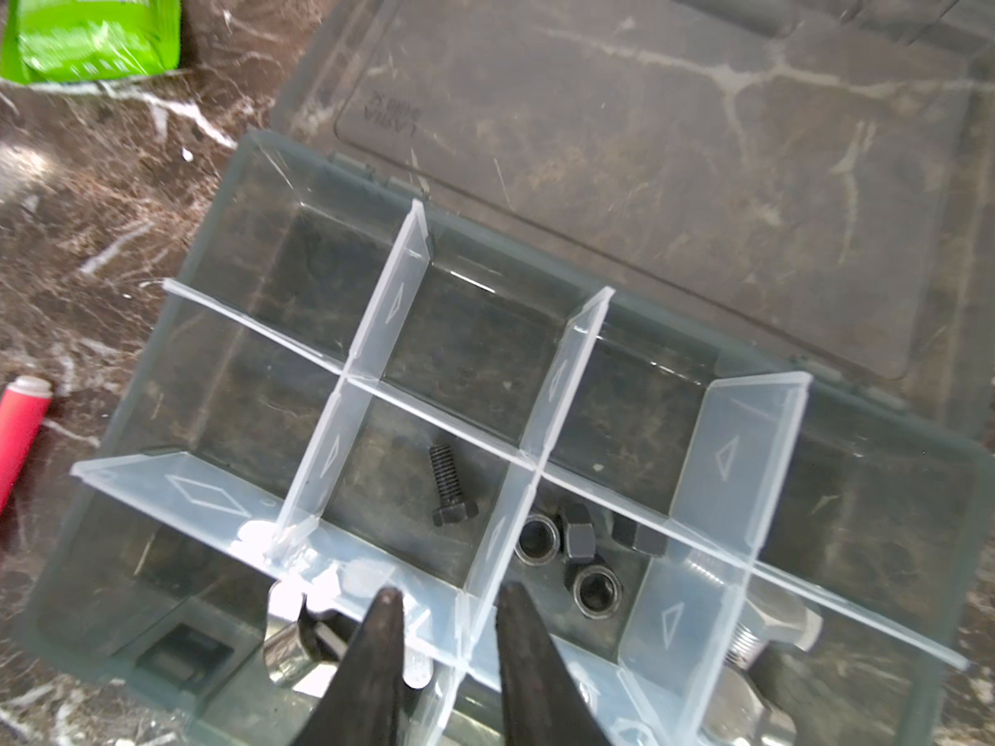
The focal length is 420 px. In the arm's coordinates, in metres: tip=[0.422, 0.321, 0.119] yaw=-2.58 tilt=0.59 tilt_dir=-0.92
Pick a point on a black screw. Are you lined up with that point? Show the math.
Black screw: pixel (458, 508)
Going straight down, the gripper lands at: (458, 523)
Offset right in the picture ≈ 0.000 m
Offset up in the picture ≈ 0.005 m
Picture right, in the arm's axes = (cos(yaw), sin(yaw)) = (cos(-2.58), sin(-2.58)) = (-0.846, -0.533)
Picture up, in the arm's axes = (-sin(yaw), cos(yaw)) = (0.533, -0.846)
Move = offset right · picture right + offset up · picture up = 0.000 · (-0.846, -0.533) + 0.005 · (0.533, -0.846) = (0.003, -0.004) m
Goal = tip + move = (0.422, 0.321) + (0.003, -0.004) = (0.425, 0.317) m
Length of the move = √(0.003² + (-0.004)²) = 0.005 m
Lined up (within 0.02 m)? 0.005 < 0.02, so yes
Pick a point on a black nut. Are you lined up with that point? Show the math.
Black nut: pixel (635, 537)
Going straight down, the gripper lands at: (458, 523)
Offset right in the picture ≈ 0.072 m
Offset up in the picture ≈ -0.004 m
Picture right, in the arm's axes = (cos(yaw), sin(yaw)) = (cos(-2.58), sin(-2.58)) = (-0.846, -0.533)
Picture up, in the arm's axes = (-sin(yaw), cos(yaw)) = (0.533, -0.846)
Move = offset right · picture right + offset up · picture up = 0.072 · (-0.846, -0.533) + (-0.004) · (0.533, -0.846) = (-0.063, -0.035) m
Goal = tip + move = (0.422, 0.321) + (-0.063, -0.035) = (0.359, 0.286) m
Length of the move = √((-0.063)² + (-0.035)²) = 0.072 m
Lined up (within 0.02 m)? 0.072 ≥ 0.02, so no
